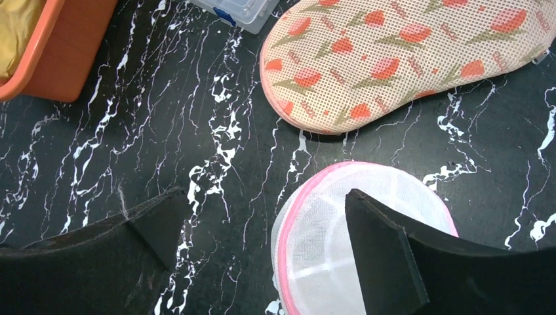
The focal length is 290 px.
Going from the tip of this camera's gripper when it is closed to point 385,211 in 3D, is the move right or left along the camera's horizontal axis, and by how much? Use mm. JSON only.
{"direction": "right", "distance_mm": 48}

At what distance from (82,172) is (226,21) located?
318mm

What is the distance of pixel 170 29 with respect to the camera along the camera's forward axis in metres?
0.440

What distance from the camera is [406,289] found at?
0.080 meters

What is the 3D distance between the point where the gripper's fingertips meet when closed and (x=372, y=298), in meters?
0.069

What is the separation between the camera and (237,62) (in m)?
0.399

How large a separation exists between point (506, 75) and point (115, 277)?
395 millimetres

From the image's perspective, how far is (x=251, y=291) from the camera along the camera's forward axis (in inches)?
13.47

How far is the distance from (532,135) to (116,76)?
0.559 m

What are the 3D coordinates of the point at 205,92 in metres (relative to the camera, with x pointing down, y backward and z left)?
(-0.097, -0.404, 0.104)

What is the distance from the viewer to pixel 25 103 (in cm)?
49.6

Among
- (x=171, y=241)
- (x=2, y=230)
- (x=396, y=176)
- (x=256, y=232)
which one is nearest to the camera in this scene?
(x=171, y=241)

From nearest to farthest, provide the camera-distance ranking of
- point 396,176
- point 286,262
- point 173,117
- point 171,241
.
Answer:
1. point 171,241
2. point 286,262
3. point 396,176
4. point 173,117

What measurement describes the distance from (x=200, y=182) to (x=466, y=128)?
32.7cm

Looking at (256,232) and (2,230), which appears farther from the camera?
(2,230)

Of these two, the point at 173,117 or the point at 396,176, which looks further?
the point at 173,117

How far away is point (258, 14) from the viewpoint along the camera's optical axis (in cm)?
36.9

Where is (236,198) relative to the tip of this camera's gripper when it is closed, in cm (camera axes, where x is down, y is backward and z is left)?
(3.1, -21.7, 4.6)

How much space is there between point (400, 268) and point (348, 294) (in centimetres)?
12.8

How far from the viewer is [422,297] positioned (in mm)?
71

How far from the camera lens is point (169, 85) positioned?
0.422 metres

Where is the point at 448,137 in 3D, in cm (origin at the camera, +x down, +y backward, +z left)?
(-2.5, -31.4, -18.9)

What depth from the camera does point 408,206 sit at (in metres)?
0.229

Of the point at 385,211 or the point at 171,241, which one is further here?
the point at 171,241

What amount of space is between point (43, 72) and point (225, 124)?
0.259m

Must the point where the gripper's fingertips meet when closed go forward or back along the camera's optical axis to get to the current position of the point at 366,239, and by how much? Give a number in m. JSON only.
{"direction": "back", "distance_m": 0.036}

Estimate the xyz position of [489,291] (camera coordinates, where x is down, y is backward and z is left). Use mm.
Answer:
(25, -53, -40)
